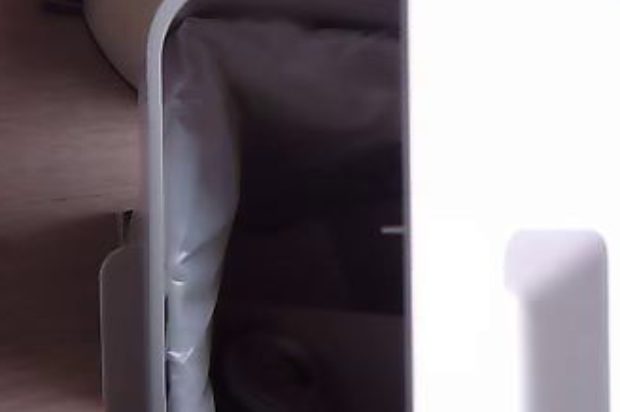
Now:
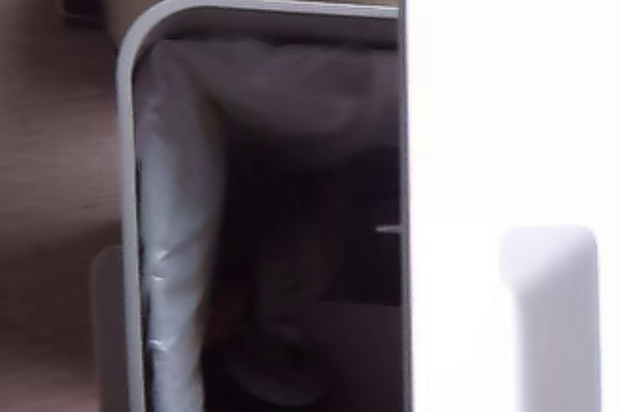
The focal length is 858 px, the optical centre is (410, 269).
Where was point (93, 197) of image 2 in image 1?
[62, 190]
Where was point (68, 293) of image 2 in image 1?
[31, 291]
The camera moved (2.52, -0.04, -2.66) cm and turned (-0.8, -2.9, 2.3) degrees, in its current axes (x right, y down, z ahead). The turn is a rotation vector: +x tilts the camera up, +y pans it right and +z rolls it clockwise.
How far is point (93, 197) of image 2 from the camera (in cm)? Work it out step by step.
Match in image 1: (62, 190)
Lens distortion: small
Corrected for the turn = (62, 190) rotated by (0.8, 2.9, -2.3) degrees = (108, 192)
Disparity in x = 108 - 93 = 15 px
Pixels from centre = 108 - 410 = -302 px
Depth = (focal length · move right - pixels from centre · move ahead) / disparity = (858 · 2.52 - (-302) · (-2.66)) / 15 = (2162.16 - 803.32) / 15 = 1358.84 / 15 = 90.6 cm
